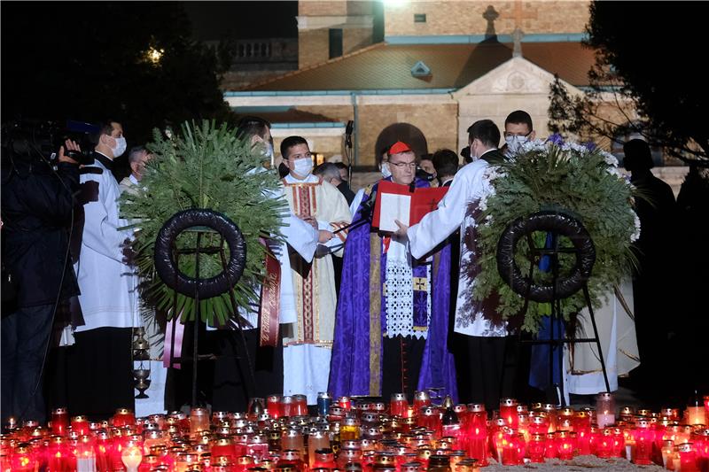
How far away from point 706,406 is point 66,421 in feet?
13.9

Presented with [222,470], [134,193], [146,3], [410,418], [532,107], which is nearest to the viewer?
[222,470]

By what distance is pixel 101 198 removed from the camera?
9859mm

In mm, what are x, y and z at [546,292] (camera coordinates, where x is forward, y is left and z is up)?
(8500, -1378, -407)

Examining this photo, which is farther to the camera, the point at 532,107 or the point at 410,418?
the point at 532,107

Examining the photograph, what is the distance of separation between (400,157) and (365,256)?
0.92 m

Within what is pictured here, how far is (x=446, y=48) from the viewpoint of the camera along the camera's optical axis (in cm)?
4934

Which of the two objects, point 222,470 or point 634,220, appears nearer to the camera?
point 222,470

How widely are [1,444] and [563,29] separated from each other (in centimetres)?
4640

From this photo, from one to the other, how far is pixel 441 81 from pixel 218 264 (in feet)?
122

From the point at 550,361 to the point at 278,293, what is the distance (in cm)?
218

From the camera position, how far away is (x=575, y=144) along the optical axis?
30.1 feet

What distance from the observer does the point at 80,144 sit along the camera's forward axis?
9.10m

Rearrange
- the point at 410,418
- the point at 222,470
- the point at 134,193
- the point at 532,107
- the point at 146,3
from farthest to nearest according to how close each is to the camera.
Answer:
the point at 532,107
the point at 146,3
the point at 134,193
the point at 410,418
the point at 222,470

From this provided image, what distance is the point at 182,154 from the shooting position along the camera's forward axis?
29.0ft

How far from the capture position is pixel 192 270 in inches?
346

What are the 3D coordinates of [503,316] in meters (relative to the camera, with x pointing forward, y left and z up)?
(8.88, -1.12, -0.61)

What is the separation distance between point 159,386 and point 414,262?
2513 millimetres

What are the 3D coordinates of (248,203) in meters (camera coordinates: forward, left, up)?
(8.81, 0.79, 0.24)

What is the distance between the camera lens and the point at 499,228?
8.77m

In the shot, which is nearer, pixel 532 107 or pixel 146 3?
pixel 146 3

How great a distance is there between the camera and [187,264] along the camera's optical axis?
879 centimetres

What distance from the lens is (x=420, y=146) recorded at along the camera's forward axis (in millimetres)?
44781
